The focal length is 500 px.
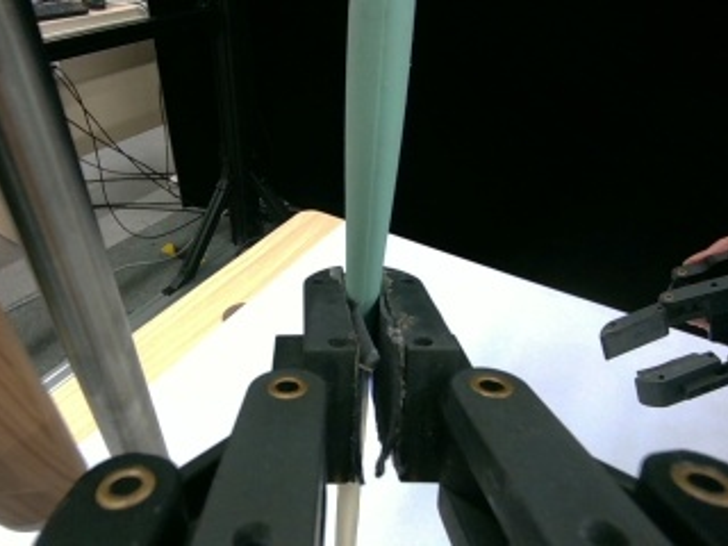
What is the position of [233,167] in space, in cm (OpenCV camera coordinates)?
(-42.7, -34.5, 157.8)

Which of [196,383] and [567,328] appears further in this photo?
[567,328]

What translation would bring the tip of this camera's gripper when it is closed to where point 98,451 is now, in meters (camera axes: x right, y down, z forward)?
(-0.225, 0.145, 0.286)

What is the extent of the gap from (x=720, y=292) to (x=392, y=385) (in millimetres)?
290

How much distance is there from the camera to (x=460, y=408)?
0.069m

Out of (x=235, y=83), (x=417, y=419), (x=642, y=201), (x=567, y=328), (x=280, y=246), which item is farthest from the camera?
(x=235, y=83)

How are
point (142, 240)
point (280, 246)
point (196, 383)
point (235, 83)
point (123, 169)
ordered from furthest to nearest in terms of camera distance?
point (123, 169) > point (142, 240) > point (235, 83) > point (280, 246) > point (196, 383)

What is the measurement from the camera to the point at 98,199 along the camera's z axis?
2082 millimetres

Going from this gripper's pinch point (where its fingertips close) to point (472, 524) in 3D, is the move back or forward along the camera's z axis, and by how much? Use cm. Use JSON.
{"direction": "back", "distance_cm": 4.4}

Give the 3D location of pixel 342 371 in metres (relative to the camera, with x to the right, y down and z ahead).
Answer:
(-0.004, 0.016, 0.078)

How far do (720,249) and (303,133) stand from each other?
1323 mm

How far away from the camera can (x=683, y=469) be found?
0.060m

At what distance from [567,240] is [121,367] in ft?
4.182

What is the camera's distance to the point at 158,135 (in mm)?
2170

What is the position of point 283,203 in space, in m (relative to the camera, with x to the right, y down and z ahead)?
(-0.273, -0.233, 1.642)

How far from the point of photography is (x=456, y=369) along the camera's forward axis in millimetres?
80

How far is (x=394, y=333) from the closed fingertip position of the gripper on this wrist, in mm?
29

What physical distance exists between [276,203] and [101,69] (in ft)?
2.453

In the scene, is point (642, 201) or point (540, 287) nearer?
point (540, 287)

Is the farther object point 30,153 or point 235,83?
point 235,83

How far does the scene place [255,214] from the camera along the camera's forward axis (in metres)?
1.703

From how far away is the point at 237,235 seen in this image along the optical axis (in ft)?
5.691

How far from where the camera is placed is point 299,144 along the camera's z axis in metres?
1.542

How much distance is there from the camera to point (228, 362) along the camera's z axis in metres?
0.494

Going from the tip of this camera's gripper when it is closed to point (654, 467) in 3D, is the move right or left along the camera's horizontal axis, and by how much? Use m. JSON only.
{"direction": "right", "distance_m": 0.035}

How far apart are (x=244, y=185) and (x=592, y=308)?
1.266 metres
